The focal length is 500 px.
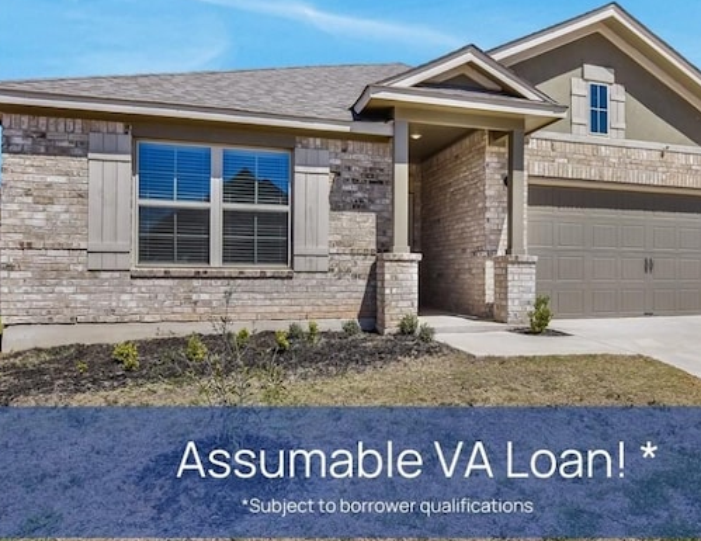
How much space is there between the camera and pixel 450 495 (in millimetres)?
3188

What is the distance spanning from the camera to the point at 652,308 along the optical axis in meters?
9.99

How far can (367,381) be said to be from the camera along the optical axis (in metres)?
5.28

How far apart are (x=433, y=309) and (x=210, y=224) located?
5.14m

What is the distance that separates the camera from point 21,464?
387 centimetres

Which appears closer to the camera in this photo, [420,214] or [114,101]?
[114,101]

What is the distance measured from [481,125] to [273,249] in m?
4.06

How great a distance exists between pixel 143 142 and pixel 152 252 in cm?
168

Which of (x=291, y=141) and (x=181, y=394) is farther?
(x=291, y=141)

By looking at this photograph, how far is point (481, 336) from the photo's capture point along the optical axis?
7.40 m

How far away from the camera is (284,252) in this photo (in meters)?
8.27

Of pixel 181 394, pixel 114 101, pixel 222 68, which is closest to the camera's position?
pixel 181 394

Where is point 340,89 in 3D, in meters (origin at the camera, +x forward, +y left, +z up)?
(9.59, 0.18, 3.55)

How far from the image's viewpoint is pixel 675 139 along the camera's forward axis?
10202mm

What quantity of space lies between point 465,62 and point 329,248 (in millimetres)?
3877

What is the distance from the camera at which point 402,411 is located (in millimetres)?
4358

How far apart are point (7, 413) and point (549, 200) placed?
8.87 meters

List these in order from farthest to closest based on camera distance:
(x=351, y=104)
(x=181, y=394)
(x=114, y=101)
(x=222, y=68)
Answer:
(x=222, y=68) > (x=351, y=104) > (x=114, y=101) > (x=181, y=394)

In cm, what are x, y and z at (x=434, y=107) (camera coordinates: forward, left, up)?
(792, -138, 267)

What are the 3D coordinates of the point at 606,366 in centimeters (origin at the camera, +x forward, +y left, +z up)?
(555, -293, -109)

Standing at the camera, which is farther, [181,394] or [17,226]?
[17,226]

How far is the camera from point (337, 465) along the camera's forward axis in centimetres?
359

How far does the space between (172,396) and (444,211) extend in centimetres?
721
